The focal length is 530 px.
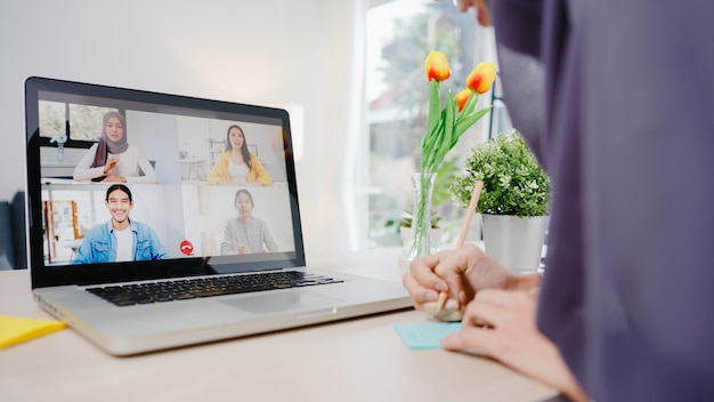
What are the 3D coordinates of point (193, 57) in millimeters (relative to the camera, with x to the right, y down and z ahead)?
(-996, -871, 3238)

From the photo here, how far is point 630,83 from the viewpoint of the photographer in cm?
32

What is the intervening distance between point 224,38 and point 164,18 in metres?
0.39

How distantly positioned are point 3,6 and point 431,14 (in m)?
2.62

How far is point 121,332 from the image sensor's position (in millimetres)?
497

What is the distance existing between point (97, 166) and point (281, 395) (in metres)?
0.55

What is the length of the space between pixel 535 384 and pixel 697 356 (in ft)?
0.56

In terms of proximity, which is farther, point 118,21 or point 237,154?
point 118,21

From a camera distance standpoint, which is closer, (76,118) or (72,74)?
(76,118)

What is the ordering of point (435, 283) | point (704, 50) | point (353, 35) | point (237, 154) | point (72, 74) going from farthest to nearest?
point (353, 35)
point (72, 74)
point (237, 154)
point (435, 283)
point (704, 50)

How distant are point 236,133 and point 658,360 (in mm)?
786

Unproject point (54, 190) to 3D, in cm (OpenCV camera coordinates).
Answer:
(-43, -2, 76)

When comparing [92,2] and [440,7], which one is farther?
[440,7]

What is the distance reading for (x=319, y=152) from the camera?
3891 millimetres

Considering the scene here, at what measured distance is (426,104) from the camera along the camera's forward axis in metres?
4.02

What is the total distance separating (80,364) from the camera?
18.7 inches

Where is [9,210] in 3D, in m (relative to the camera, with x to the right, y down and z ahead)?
(-1.59, 0.04, 2.44)

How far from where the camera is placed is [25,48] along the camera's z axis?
8.52 ft

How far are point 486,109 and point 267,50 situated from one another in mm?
2793

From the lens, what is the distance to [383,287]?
0.79 meters

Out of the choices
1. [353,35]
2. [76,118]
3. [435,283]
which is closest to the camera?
[435,283]

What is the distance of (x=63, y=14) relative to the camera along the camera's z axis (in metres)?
2.72

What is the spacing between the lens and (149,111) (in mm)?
875
